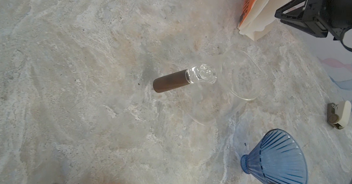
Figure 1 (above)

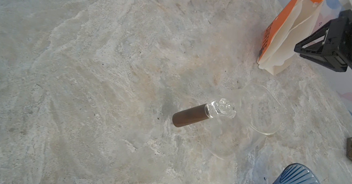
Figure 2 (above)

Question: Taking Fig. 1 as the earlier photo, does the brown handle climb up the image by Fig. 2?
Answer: No.

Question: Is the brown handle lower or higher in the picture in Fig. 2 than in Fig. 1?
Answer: Lower.

